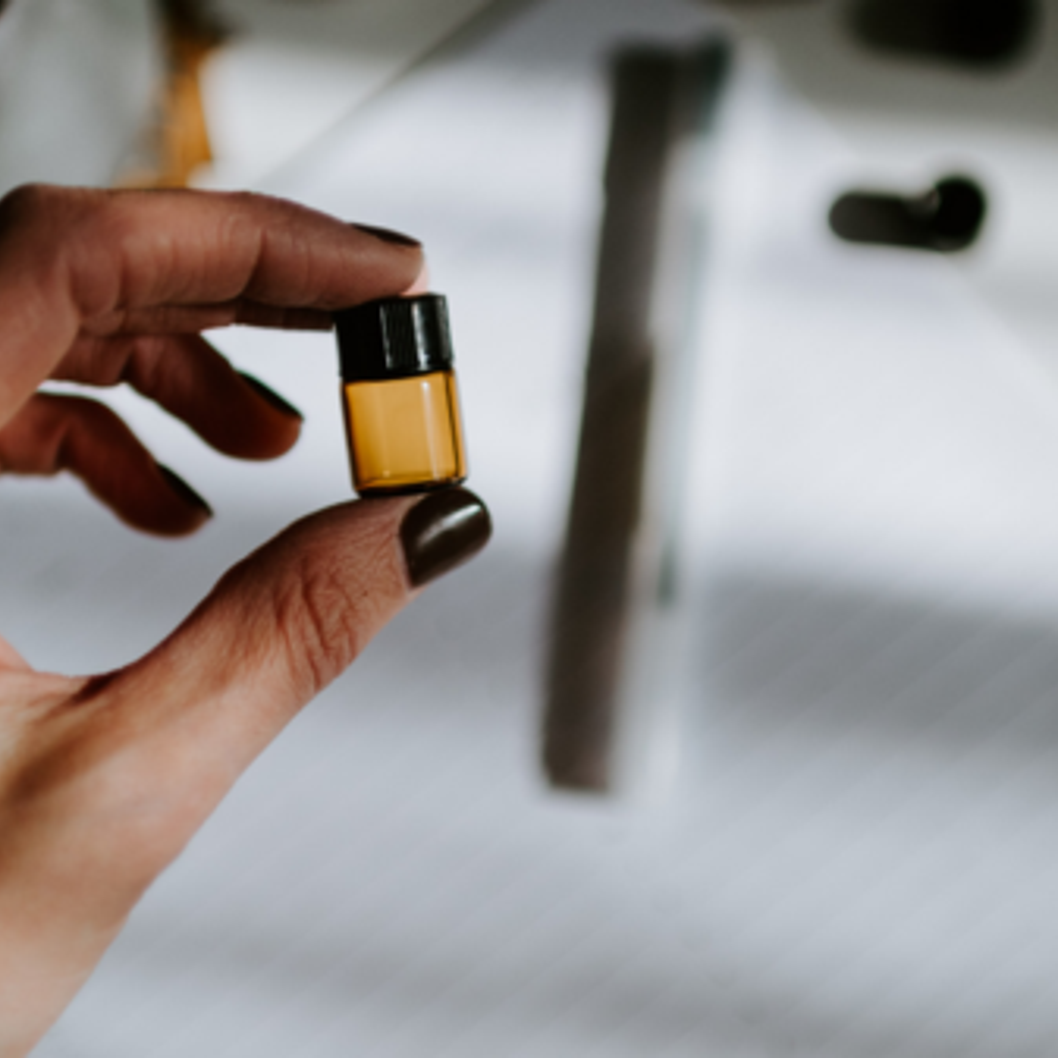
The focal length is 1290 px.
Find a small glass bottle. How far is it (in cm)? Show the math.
Pixel: (400, 397)
Endpoints: (390, 299), (409, 491)
Size in the image = sqrt((409 - 390)**2 + (491 - 299)**2) = 193 px
Actual size ~ 2.6 cm
Depth = focal length * actual size / size in the image = 1290 * 2.6 / 193 = 17.4 cm
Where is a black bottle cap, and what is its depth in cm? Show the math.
Pixel: (394, 337)
Endpoints: (343, 346), (450, 331)
Size in the image = sqrt((450 - 343)**2 + (346 - 331)**2) = 108 px
Actual size ~ 1.4 cm
Depth = focal length * actual size / size in the image = 1290 * 1.4 / 108 = 16.7 cm
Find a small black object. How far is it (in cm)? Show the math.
Pixel: (915, 218)
Endpoints: (830, 221), (987, 215)
Size in the image = sqrt((987 - 830)**2 + (221 - 215)**2) = 157 px
Actual size ~ 2.9 cm
Depth = focal length * actual size / size in the image = 1290 * 2.9 / 157 = 23.8 cm
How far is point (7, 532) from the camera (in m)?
0.241
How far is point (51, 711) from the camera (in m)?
0.157
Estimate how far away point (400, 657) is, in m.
0.238
